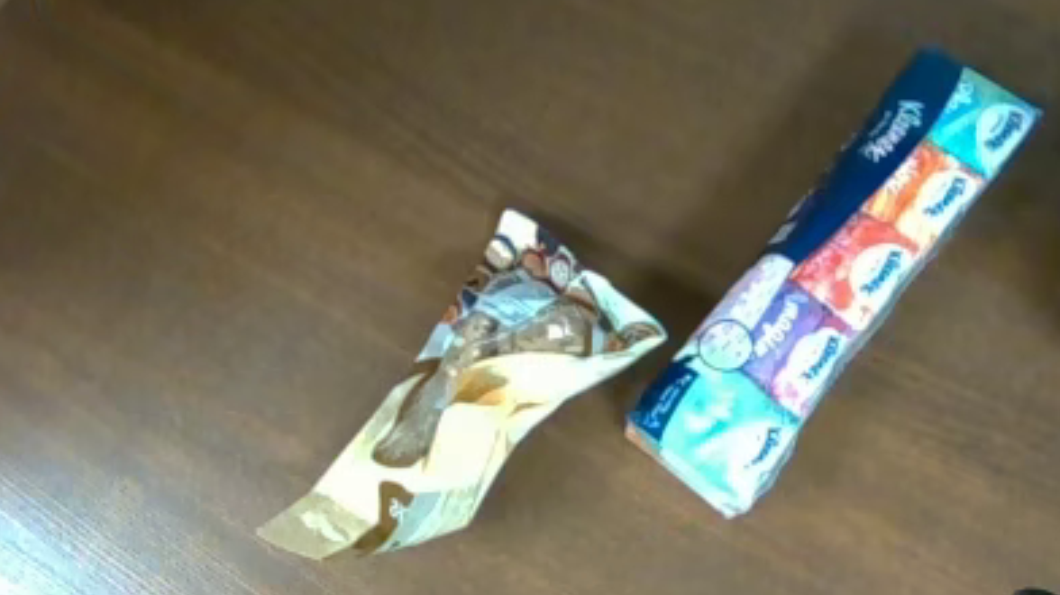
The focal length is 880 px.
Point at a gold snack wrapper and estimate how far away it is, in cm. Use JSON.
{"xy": [539, 334], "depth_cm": 43.9}
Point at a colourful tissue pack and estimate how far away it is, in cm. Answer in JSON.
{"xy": [731, 398], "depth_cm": 41.9}
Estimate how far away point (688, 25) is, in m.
0.545
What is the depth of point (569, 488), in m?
0.472
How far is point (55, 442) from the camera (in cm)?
48.8
